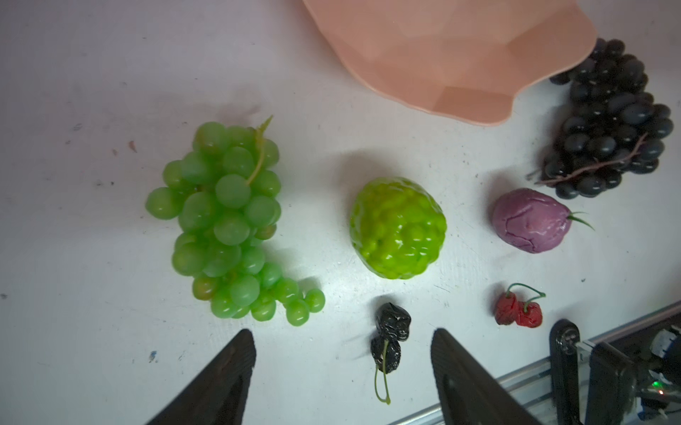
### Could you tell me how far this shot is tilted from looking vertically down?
14 deg

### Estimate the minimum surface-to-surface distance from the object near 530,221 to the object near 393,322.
0.110 metres

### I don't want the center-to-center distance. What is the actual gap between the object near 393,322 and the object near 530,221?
0.110 metres

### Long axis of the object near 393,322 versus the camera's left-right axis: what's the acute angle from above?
73 deg

